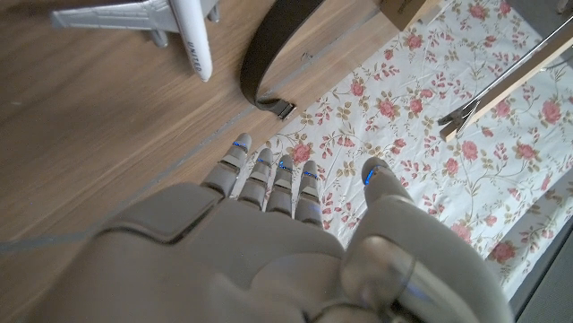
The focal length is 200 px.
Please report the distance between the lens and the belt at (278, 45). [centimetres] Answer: Estimated at 19.9 centimetres.
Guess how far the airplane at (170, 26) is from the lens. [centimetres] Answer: The depth is 13.0 centimetres.
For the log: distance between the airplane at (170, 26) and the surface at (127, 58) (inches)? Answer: Estimated: 1.6 inches.
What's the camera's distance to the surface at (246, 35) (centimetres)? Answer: The surface at (246, 35) sits about 20.3 centimetres away.
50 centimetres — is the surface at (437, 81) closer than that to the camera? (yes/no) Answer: no
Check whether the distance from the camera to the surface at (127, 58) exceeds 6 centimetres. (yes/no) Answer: yes
